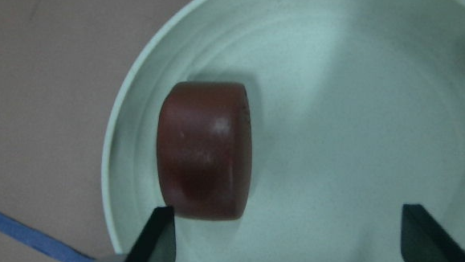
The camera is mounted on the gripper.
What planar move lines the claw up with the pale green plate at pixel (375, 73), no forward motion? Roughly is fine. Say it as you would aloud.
right two inches; up two inches
